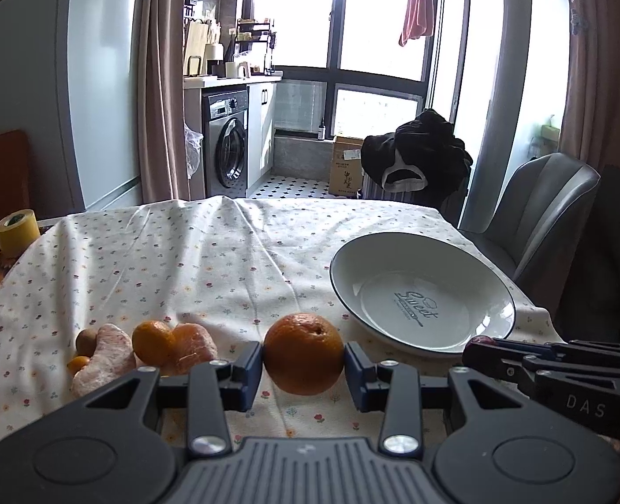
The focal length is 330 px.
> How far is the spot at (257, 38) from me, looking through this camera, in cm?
231.5 cm
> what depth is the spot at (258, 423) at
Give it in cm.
21.5 cm
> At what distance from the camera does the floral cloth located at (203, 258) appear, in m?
0.392 m
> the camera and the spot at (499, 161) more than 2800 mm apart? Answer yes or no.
no
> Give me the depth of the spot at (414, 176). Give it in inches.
47.4 in
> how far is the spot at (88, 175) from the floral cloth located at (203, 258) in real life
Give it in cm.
74.7 cm
